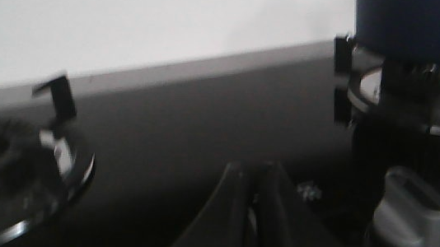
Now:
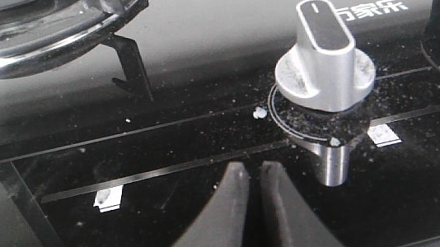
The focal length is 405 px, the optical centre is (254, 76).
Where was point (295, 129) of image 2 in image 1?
out of view
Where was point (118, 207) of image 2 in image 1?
out of view
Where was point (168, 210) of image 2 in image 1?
out of view
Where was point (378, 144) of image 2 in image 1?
out of view
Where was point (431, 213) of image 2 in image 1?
out of view
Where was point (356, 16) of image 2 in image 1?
hidden
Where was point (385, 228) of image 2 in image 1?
out of view
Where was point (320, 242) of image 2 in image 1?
on the gripper
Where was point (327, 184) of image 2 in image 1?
out of view
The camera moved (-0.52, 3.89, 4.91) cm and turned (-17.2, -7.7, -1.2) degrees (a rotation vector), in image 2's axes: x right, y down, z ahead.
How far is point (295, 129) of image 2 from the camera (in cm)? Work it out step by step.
Match in image 1: out of view, so can't triangulate
Depth ≈ 17.7 cm
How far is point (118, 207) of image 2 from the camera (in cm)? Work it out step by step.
Match in image 1: out of view, so can't triangulate
Depth ≈ 15.7 cm
